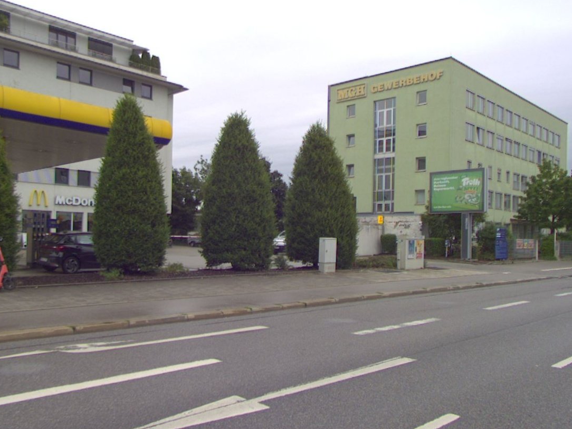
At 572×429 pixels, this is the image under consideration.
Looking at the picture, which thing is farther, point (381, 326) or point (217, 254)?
point (217, 254)

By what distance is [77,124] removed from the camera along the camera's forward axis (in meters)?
16.8

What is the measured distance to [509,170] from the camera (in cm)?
6546

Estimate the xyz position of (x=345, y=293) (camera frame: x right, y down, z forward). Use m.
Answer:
(1.63, 2.13, 14.84)

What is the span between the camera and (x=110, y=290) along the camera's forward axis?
12.6m

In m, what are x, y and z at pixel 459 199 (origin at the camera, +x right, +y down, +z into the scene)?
(11.47, -0.90, 36.71)

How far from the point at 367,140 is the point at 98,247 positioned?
157 feet

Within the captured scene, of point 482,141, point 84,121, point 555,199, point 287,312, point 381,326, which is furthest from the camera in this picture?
point 482,141

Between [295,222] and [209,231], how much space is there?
16.1 feet

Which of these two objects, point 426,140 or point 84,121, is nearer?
point 84,121

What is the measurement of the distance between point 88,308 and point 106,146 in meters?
7.06

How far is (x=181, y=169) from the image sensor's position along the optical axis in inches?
2375

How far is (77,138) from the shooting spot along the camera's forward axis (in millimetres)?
18638

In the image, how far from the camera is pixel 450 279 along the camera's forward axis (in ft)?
70.3

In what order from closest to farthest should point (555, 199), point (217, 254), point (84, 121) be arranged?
point (84, 121)
point (217, 254)
point (555, 199)

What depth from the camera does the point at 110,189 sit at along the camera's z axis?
15.3 m

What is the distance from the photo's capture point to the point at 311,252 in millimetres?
22503

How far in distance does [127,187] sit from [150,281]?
9.15 ft

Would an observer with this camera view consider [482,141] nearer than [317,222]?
No

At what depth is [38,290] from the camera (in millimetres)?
11933

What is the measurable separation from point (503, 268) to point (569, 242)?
22.0 meters

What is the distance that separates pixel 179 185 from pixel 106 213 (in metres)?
43.2

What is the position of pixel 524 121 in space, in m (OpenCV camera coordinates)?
(29.36, -11.00, 69.64)
